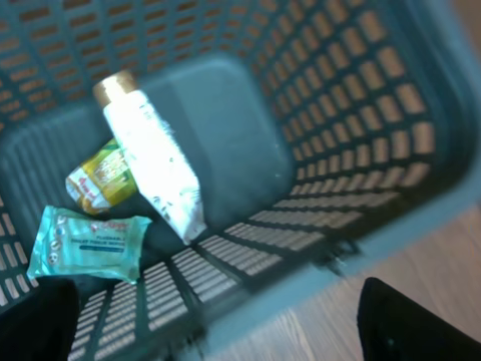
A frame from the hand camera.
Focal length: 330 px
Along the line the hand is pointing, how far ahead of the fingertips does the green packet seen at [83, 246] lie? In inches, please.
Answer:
~9.0 inches
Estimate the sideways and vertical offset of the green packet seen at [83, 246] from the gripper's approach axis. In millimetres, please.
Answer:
left: 147 millimetres and down: 157 millimetres
